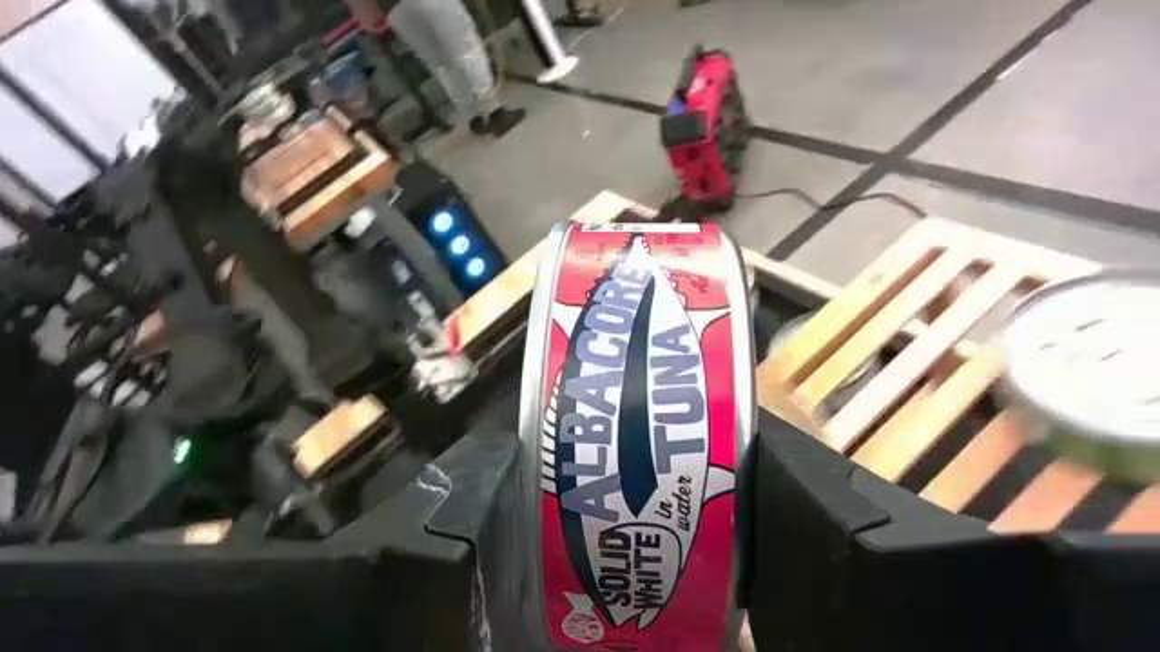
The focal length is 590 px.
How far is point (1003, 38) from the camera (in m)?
2.113
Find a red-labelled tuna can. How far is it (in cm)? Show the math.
Position in the image: (638, 354)
Endpoints: (521, 437), (749, 437)
Apparent size = 749 - 521 = 228 px
True size ≈ 3.3 cm
Distance = focal length × true size / apparent size = 590 × 3.3 / 228 = 8.5 cm
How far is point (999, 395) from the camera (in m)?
0.269
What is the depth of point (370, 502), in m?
0.670
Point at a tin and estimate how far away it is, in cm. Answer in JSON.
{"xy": [1081, 328], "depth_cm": 24.4}
